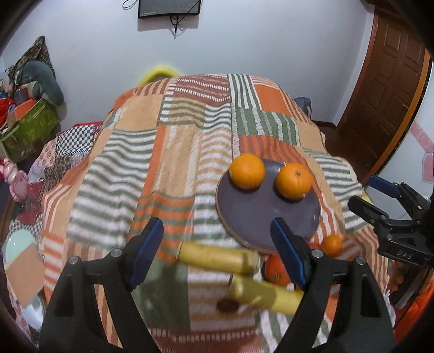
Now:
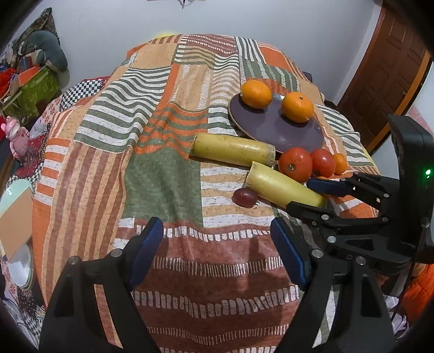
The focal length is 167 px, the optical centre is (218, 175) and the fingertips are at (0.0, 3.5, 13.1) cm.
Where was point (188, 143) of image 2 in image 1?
[175, 244]
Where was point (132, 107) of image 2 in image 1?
[116, 196]
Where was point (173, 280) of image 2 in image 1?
out of view
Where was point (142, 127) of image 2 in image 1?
[128, 225]
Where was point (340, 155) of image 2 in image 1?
[335, 238]
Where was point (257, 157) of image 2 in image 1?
[241, 270]
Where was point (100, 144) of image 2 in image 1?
[91, 242]
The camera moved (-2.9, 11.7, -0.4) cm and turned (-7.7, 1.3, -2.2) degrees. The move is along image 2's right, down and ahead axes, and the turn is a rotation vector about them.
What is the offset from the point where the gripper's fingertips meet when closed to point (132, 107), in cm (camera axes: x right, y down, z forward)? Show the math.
In image 1: (116, 196)
Lens distortion: too large to triangulate
Depth by eye ≈ 25.6 cm
Right of the camera ≈ -15.5 cm
Down from the camera ≈ -12.2 cm
From the fingertips = (right, down, depth) − fingertips = (-15.5, -12.2, 25.6) − (0.0, 3.5, 13.1) = (-15.5, -15.7, 12.5) cm
Would closing now pinch that exact spot? no
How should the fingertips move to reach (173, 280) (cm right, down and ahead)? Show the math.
In image 1: out of view, so can't triangulate
Depth by eye ≈ 12.6 cm
Right of the camera ≈ -4.1 cm
Down from the camera ≈ 9.6 cm
From the fingertips = (right, down, depth) − fingertips = (-4.1, 9.6, 12.6) − (0.0, 3.5, 13.1) = (-4.1, 6.1, -0.5) cm
Would closing now pinch that exact spot? no
